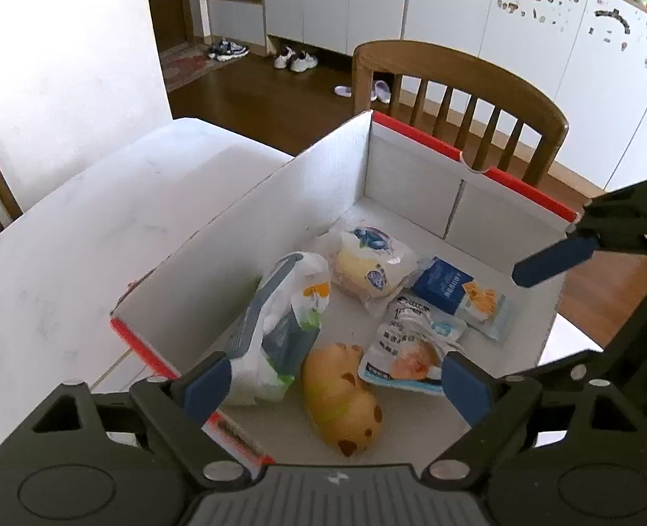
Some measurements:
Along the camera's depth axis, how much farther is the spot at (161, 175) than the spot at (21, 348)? Roughly 15.3 centimetres.
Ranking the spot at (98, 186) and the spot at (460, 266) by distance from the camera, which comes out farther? The spot at (98, 186).
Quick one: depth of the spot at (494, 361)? Roughly 30.2 centimetres.
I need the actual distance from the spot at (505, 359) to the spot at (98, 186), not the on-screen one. Roughly 51.7 centimetres.
